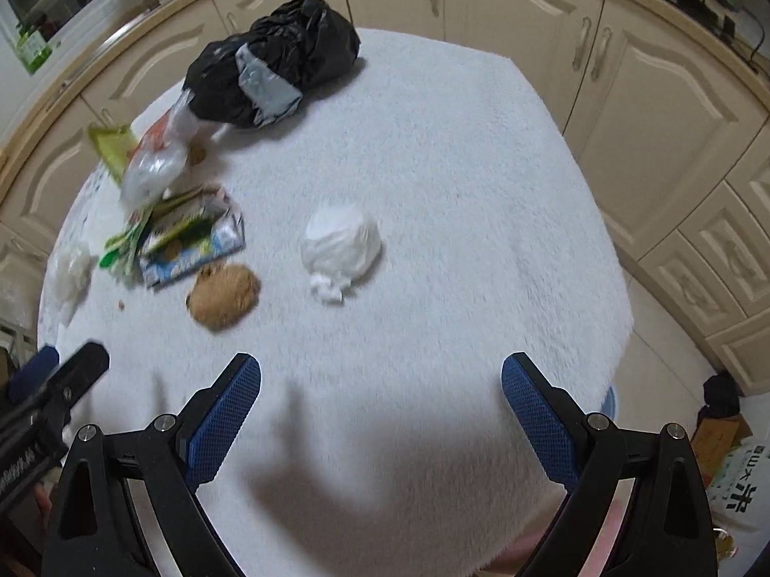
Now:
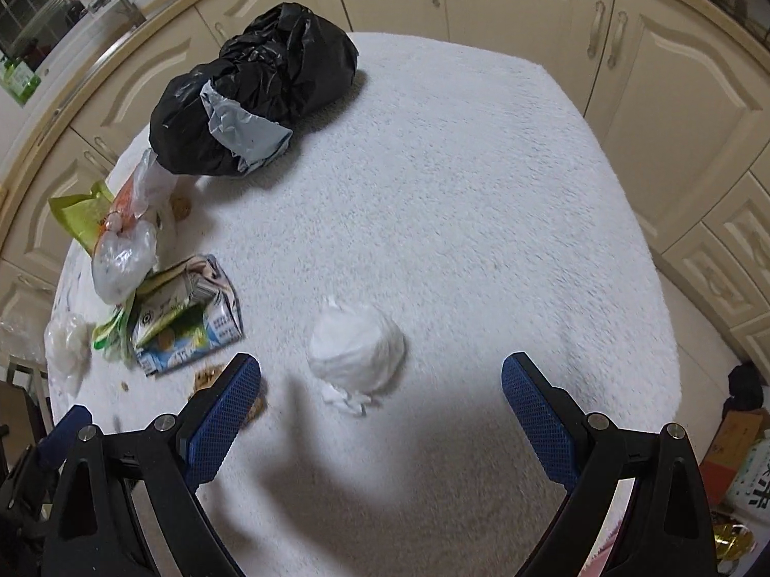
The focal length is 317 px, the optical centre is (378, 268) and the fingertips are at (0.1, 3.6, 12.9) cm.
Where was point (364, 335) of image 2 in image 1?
[349, 220]
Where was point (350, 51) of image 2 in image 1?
[354, 39]
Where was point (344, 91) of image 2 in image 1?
[347, 70]
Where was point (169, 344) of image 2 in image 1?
[175, 255]
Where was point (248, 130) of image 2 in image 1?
[269, 87]
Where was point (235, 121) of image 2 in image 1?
[260, 78]
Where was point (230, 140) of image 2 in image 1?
[254, 92]
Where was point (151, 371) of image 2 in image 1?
[153, 283]
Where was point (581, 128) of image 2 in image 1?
[535, 103]
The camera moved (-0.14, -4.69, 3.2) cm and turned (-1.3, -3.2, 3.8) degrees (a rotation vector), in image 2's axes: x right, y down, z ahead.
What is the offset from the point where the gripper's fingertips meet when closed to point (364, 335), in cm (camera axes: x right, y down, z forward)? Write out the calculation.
In image 1: (349, 220)
Lens distortion: small
Corrected for the turn = (349, 220) rotated by (1.3, 3.2, -3.8) degrees = (363, 214)
Shift in y = 214 - 335 = -121 px
Pixels from centre = 214 - 268 = -54 px
Depth = (focal length · move down - pixels from centre · move ahead) / shift = (317 · (-4.69) - (-54) · 3.2) / (-121) = (-1486.73 - (-172.8)) / (-121) = -1313.93 / (-121) = 10.9 cm
Right of the camera = (x - centre x) · depth / focal length = (364 - 378) · 10.9 / 317 = -0.5 cm
Down from the camera = (y - centre y) · depth / focal length = (335 - 268) · 10.9 / 317 = 2.3 cm
Offset = (right, down, depth) - fingertips = (-0.5, 2.3, 10.9) - (0.1, 3.6, 12.9) = (-0.6, -1.3, -2.0) cm
Would closing now pinch that exact spot? maybe
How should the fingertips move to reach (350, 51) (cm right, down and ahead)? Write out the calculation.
In image 1: (354, 39)
Lens distortion: too large to triangulate
Estimated depth ≈ 17.4 cm
Right of the camera ≈ -1.9 cm
Down from the camera ≈ -14.4 cm
Offset = (right, down, depth) - fingertips = (-1.9, -14.4, 17.4) - (0.1, 3.6, 12.9) = (-2.0, -18.0, 4.5) cm
Would closing now pinch that exact spot? no
